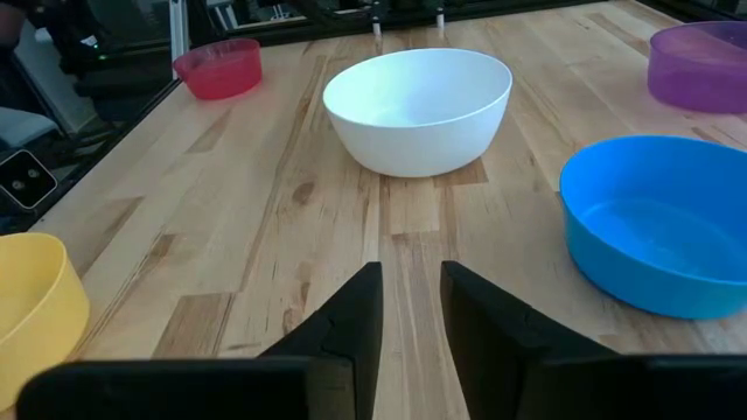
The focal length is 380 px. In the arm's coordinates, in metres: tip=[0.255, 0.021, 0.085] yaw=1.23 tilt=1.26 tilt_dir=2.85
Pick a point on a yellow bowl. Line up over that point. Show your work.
Yellow bowl: at (44, 307)
Spot straight below the gripper: below the image
Offset right in the image ≈ -0.206 m
Offset up in the image ≈ 0.055 m
Image right, in the arm's axes = (cos(yaw), sin(yaw)) = (cos(1.23), sin(1.23)) = (0.334, 0.942)
Image up, in the arm's axes = (-sin(yaw), cos(yaw)) = (-0.942, 0.334)
Move = offset right · image right + offset up · image up = -0.206 · (0.334, 0.942) + 0.055 · (-0.942, 0.334) = (-0.121, -0.176) m
New position = tip + move = (0.255, 0.021) + (-0.121, -0.176) = (0.134, -0.155) m
Length of the move = √((-0.121)² + (-0.176)²) = 0.214 m
Lined up to begin with (within 0.02 m)? 0.214 ≥ 0.02, so no
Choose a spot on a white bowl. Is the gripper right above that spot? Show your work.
White bowl: at (416, 103)
Spot straight below the gripper: below the image
Offset right in the image ≈ 0.020 m
Offset up in the image ≈ 0.308 m
Image right, in the arm's axes = (cos(yaw), sin(yaw)) = (cos(1.23), sin(1.23)) = (0.334, 0.942)
Image up, in the arm's axes = (-sin(yaw), cos(yaw)) = (-0.942, 0.334)
Move = offset right · image right + offset up · image up = 0.020 · (0.334, 0.942) + 0.308 · (-0.942, 0.334) = (-0.283, 0.122) m
New position = tip + move = (0.255, 0.021) + (-0.283, 0.122) = (-0.028, 0.143) m
Length of the move = √((-0.283)² + 0.122²) = 0.308 m
Lined up (within 0.02 m)? 0.308 ≥ 0.02, so no
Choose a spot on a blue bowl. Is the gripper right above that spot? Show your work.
Blue bowl: at (655, 194)
Spot straight below the gripper: below the image
Offset right in the image ≈ 0.168 m
Offset up in the image ≈ 0.133 m
Image right, in the arm's axes = (cos(yaw), sin(yaw)) = (cos(1.23), sin(1.23)) = (0.334, 0.942)
Image up, in the arm's axes = (-sin(yaw), cos(yaw)) = (-0.942, 0.334)
Move = offset right · image right + offset up · image up = 0.168 · (0.334, 0.942) + 0.133 · (-0.942, 0.334) = (-0.069, 0.203) m
New position = tip + move = (0.255, 0.021) + (-0.069, 0.203) = (0.186, 0.224) m
Length of the move = √((-0.069)² + 0.203²) = 0.214 m
Lined up (within 0.02 m)? 0.214 ≥ 0.02, so no
